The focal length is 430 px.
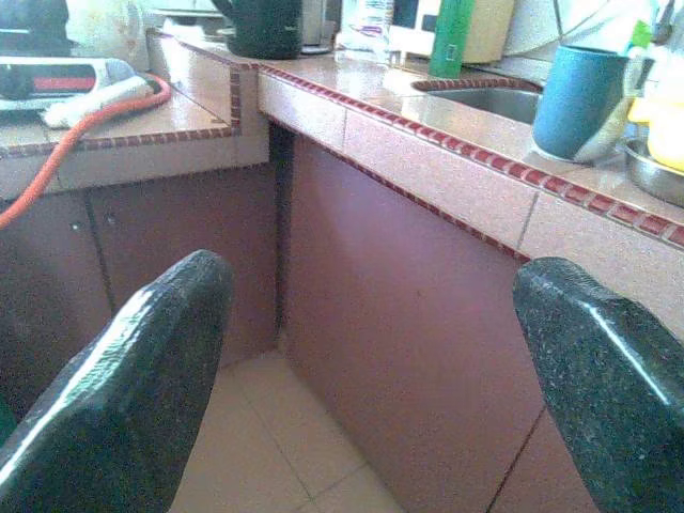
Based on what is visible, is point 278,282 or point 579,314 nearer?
point 579,314

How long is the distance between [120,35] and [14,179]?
565 mm

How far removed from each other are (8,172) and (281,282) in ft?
1.840

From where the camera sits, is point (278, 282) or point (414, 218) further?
point (278, 282)

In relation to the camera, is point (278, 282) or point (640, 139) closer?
point (640, 139)

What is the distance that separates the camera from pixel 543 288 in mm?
88

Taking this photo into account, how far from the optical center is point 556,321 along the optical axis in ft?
0.274

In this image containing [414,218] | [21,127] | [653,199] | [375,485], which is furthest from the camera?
[375,485]

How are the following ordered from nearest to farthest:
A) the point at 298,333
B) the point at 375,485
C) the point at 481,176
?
the point at 481,176 → the point at 375,485 → the point at 298,333

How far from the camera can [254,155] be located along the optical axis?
2.655ft

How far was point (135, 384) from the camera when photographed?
0.058 meters

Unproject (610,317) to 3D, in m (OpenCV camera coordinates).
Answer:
(0.044, 0.011, 0.070)

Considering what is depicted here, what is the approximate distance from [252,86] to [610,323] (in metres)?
0.761

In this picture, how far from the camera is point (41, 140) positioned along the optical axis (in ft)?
2.039

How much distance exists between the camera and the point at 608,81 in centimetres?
35.4

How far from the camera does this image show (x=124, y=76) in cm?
78.0

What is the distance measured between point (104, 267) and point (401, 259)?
0.552 meters

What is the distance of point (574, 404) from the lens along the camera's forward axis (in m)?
0.078

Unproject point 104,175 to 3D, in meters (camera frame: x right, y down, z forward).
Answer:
(-0.374, -0.119, 0.674)

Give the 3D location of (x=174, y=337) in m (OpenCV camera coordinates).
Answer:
(-0.026, 0.013, 0.068)

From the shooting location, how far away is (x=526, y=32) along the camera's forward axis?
0.890 metres

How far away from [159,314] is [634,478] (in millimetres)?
77
